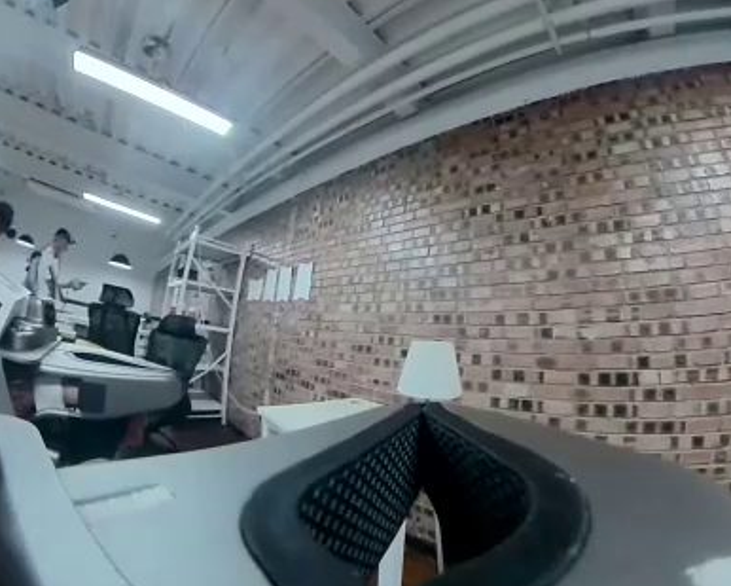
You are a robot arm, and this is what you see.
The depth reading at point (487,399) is 1.13 metres.
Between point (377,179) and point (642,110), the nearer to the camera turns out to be point (642,110).
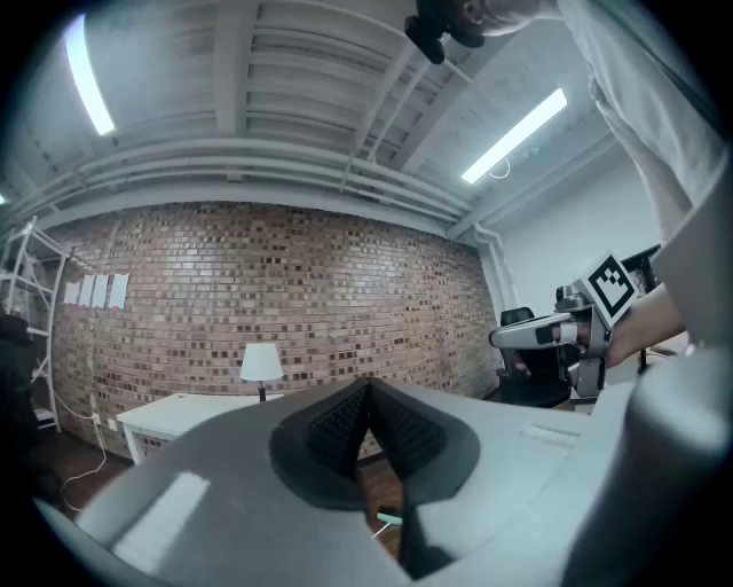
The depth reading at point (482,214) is 1.90 metres.
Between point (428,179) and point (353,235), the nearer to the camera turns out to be point (353,235).
